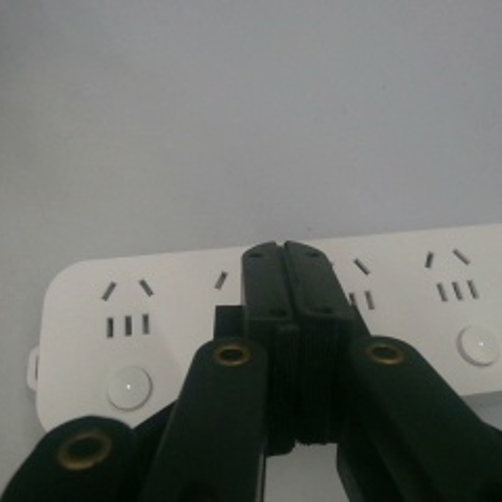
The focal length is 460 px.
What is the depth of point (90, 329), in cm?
16.5
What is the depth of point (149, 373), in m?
0.158
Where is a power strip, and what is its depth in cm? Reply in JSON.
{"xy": [459, 289], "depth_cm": 17.8}
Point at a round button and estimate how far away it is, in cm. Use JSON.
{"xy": [128, 388], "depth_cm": 15.4}
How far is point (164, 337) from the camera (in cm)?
16.4
